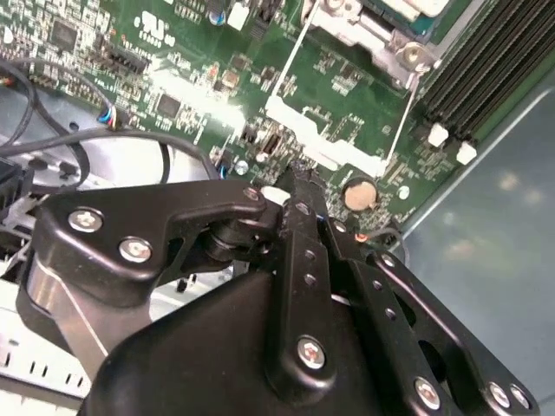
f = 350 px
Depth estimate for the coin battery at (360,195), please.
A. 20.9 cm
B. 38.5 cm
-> A. 20.9 cm
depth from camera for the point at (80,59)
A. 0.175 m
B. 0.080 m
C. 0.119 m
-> A. 0.175 m
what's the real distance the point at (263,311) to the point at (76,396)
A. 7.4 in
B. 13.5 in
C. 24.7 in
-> A. 7.4 in
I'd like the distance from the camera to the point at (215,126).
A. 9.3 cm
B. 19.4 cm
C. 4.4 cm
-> B. 19.4 cm
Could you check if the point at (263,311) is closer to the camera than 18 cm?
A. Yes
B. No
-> A. Yes
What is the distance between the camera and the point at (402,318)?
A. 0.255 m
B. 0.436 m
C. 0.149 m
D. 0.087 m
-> D. 0.087 m
